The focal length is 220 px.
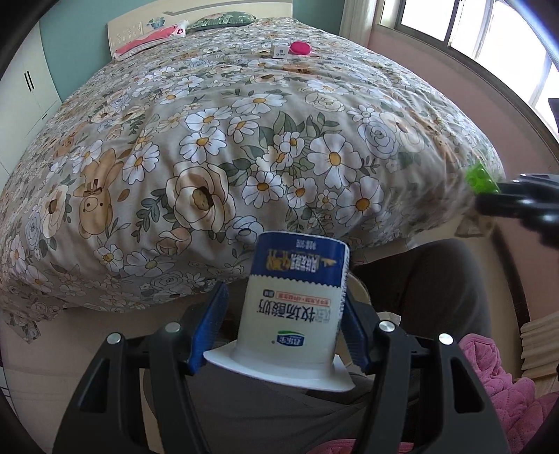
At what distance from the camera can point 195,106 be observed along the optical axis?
0.997 feet

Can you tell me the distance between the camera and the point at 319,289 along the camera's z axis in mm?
81

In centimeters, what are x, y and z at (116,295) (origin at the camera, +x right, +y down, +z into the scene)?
(-31.2, 11.9, 30.0)

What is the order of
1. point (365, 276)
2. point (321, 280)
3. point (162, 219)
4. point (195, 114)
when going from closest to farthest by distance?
point (321, 280)
point (162, 219)
point (195, 114)
point (365, 276)

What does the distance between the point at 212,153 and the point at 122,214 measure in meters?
0.144

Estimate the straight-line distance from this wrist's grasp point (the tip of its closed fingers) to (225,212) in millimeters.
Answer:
155

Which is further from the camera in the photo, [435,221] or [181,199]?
[435,221]

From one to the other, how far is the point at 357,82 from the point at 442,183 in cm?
29.6

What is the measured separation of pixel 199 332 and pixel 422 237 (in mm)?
983

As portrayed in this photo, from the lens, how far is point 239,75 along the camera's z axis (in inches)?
14.96

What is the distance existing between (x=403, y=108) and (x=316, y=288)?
0.446 m

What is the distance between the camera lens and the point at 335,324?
0.261 feet

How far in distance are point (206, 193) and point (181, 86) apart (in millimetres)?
346

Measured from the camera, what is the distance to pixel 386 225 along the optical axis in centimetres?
39.1

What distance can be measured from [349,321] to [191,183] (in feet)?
0.754

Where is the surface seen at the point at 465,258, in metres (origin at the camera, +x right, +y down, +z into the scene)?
(0.338, 0.049, 0.285)

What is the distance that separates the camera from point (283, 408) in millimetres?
205

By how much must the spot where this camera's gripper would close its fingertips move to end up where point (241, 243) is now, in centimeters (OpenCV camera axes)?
(-5.5, -1.9, 16.0)

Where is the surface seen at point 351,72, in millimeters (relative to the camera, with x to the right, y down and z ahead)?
(180, -412, 417)

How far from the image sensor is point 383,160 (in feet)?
0.900

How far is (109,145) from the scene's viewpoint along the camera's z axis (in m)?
0.266

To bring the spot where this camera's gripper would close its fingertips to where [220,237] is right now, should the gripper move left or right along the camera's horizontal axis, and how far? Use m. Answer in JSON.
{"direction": "left", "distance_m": 0.078}

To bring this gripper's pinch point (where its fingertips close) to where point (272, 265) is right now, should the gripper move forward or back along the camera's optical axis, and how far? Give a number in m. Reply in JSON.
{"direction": "back", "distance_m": 0.044}

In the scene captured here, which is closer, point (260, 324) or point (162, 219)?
point (260, 324)

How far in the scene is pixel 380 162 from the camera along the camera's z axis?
0.903 ft

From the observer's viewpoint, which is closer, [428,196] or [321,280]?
[321,280]

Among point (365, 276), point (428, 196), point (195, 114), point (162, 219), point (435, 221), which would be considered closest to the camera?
point (162, 219)
